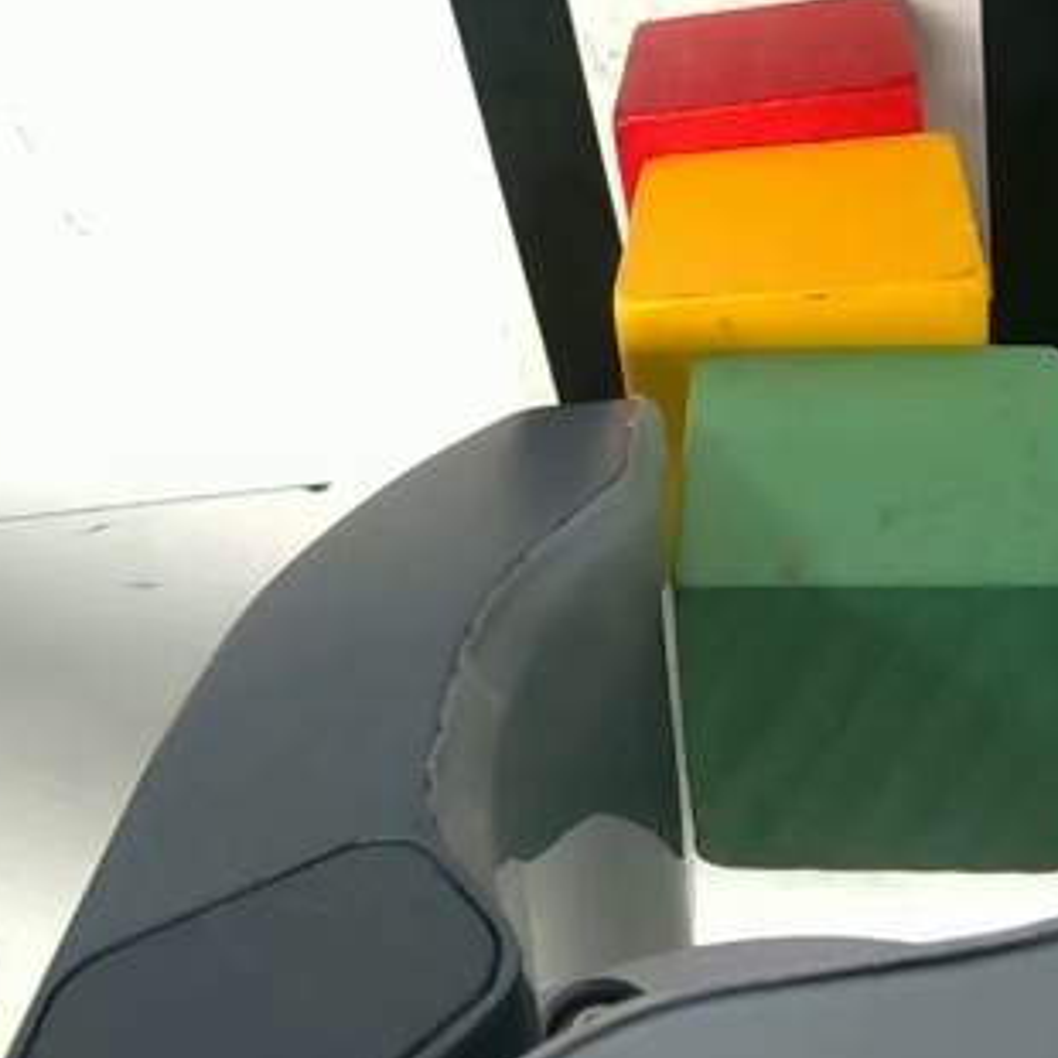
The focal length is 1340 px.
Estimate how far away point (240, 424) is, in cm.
25.9
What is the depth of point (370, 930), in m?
0.071
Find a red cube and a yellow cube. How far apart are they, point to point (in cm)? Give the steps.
Red cube: pixel (810, 73), depth: about 17.7 cm
Yellow cube: pixel (803, 244), depth: about 15.0 cm
Gap in the image plane: about 2.9 cm
Depth gap = 17.7 - 15.0 = 2.7 cm
Distance = sqrt(gap in the image plane^2 + depth gap^2) = sqrt(2.9^2 + 2.7^2) = 4.0 cm
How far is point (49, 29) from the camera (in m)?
0.212
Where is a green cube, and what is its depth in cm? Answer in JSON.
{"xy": [902, 554], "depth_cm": 11.3}
